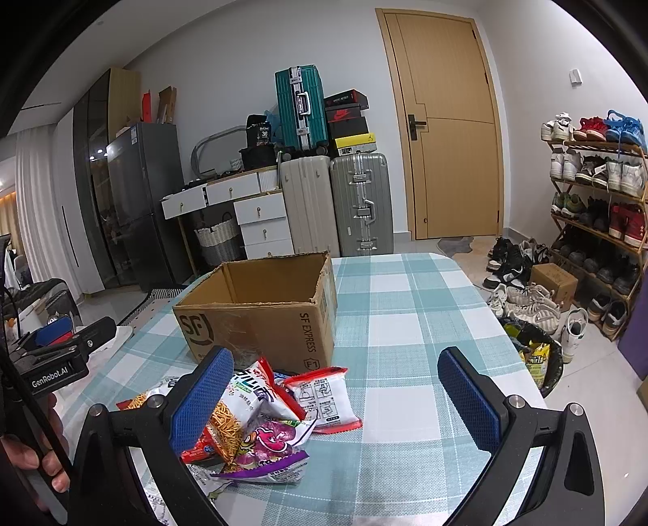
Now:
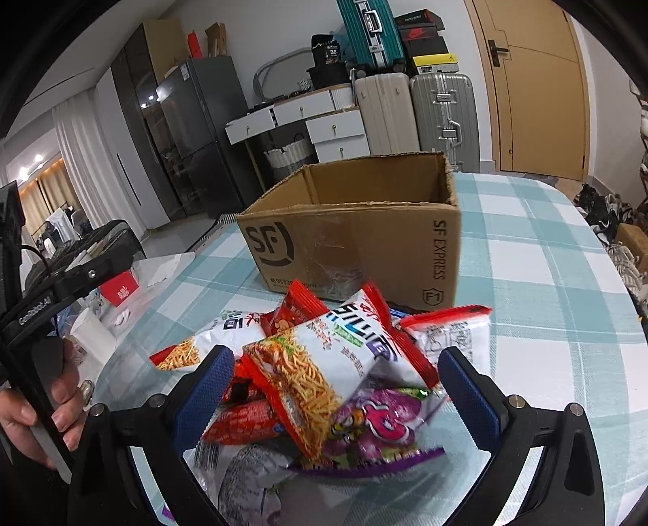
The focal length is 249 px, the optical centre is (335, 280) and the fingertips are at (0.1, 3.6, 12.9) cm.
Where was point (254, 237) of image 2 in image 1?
[186, 323]
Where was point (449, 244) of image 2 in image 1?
[313, 328]
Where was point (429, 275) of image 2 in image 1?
[305, 349]
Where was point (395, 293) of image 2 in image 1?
[286, 364]
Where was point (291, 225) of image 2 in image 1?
[210, 316]
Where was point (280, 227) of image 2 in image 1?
[203, 317]
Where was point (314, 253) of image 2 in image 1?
[227, 336]
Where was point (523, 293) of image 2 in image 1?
[393, 354]
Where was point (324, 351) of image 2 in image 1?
[229, 396]
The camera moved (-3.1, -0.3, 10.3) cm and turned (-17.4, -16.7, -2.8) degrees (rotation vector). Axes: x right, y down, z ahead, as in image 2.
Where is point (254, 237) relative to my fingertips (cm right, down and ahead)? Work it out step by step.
Match in image 1: (186, 323)
Lens distortion: too large to triangulate
Depth by eye ≈ 26.0 cm
Right of the camera ≈ -8.8 cm
Down from the camera ≈ -4.7 cm
From the fingertips = (right, down, depth) - fingertips = (-8.8, -4.7, 26.0) - (0.1, 3.6, 12.9) = (-8.9, -8.3, 13.1) cm
Is that point where the fingertips would close? no
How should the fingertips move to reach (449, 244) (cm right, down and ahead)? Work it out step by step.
Match in image 1: (313, 328)
Lens distortion: too large to triangulate
Depth by eye ≈ 18.5 cm
Right of the camera ≈ 9.2 cm
Down from the camera ≈ -2.9 cm
From the fingertips = (right, down, depth) - fingertips = (9.2, -2.9, 18.5) - (0.1, 3.6, 12.9) = (9.1, -6.5, 5.6) cm
Is that point where the fingertips would close? no
